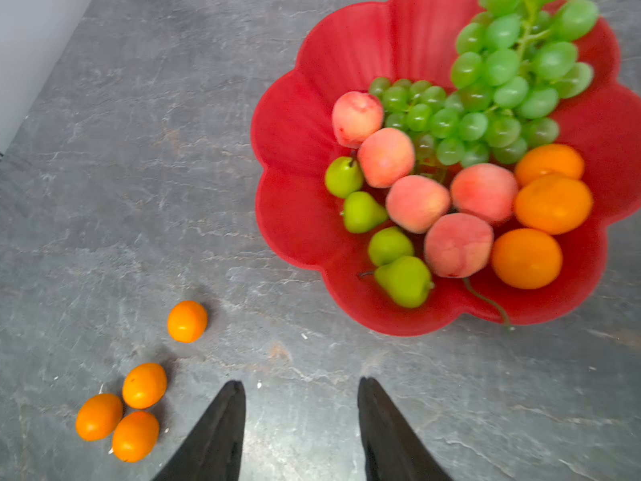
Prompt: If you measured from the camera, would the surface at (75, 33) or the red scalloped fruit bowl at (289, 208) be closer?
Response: The red scalloped fruit bowl at (289, 208), it seems.

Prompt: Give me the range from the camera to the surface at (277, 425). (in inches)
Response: Maybe 8.3 in.

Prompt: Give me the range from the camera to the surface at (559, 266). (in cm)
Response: Depth: 16.0 cm.

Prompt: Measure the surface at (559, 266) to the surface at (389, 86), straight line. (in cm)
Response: Straight line: 17.6 cm.

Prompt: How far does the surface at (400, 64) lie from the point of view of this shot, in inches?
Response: I'd estimate 9.7 in.

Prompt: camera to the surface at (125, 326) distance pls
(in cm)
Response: 25.5 cm from the camera.

